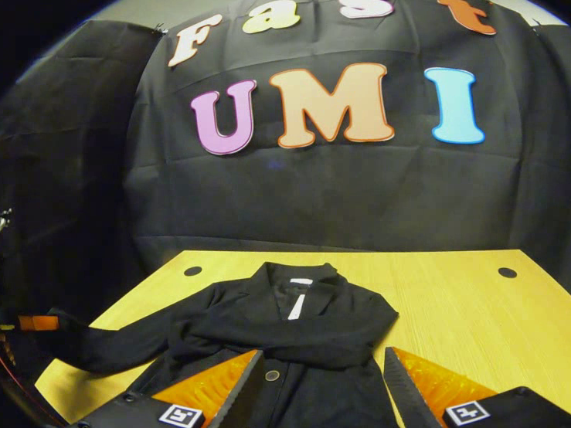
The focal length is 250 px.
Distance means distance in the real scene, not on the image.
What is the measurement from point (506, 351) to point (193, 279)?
70.8 cm

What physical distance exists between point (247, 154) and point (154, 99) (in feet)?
2.014

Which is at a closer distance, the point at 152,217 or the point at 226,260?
the point at 226,260

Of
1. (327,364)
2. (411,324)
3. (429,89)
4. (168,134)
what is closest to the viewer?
(327,364)

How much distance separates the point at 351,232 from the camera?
0.787 m

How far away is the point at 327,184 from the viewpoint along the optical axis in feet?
2.575

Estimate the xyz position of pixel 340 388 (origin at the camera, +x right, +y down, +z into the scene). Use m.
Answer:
(0.064, 0.247, 0.244)

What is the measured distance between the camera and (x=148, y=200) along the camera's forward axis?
105.1cm

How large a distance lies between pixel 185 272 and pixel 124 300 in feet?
0.682

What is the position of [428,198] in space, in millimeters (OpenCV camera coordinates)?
(417, -69, 674)

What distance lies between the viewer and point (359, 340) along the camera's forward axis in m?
0.311

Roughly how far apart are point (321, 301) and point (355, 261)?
0.218 m

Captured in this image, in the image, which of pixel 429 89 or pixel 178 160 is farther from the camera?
pixel 178 160

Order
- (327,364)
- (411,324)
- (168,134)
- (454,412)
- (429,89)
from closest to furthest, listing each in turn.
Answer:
1. (454,412)
2. (327,364)
3. (411,324)
4. (429,89)
5. (168,134)

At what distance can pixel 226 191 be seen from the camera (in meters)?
0.905

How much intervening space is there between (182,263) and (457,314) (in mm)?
746

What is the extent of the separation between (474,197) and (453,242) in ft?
0.577

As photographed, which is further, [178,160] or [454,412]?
[178,160]

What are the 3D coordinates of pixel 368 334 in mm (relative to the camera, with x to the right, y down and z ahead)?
(122, 200, 322)

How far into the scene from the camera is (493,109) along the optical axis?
0.526m

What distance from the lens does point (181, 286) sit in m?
0.589

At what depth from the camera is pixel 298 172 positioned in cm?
80.9

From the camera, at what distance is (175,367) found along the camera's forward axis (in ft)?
0.952
